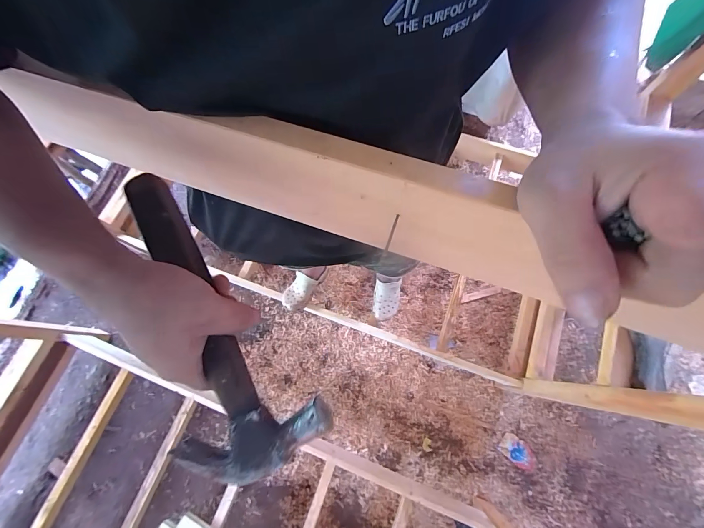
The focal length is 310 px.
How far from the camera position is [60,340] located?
121.5 centimetres

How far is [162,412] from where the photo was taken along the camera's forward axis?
1.484m

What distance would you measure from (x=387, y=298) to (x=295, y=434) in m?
1.061

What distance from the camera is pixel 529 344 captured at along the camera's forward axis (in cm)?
123.4

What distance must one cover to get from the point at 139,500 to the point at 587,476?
1755 mm

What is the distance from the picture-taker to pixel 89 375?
4.687ft

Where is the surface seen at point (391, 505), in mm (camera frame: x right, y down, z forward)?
(165, 1001, 1286)

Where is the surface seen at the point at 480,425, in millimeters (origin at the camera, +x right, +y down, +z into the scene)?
(568, 715, 1374)

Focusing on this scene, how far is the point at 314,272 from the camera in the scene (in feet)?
4.175

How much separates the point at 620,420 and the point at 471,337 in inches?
28.93

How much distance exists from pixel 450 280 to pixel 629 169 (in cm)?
146.2

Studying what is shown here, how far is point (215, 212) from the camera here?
0.443 meters

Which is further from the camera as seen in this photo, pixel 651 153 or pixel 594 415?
pixel 594 415

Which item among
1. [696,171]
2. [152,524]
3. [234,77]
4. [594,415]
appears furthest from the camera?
[594,415]

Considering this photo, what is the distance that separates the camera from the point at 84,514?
1.252 meters

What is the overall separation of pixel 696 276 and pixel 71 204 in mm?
394

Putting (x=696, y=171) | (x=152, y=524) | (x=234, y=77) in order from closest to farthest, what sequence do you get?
(x=696, y=171) < (x=234, y=77) < (x=152, y=524)

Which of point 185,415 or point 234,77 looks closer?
point 234,77

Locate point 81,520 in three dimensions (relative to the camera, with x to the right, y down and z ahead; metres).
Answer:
(-1.092, 1.033, 1.251)

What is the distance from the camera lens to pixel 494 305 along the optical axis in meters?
1.517

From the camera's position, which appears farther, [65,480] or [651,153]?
[65,480]

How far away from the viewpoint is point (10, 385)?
1.133 metres

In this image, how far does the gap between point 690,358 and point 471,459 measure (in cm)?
114.4
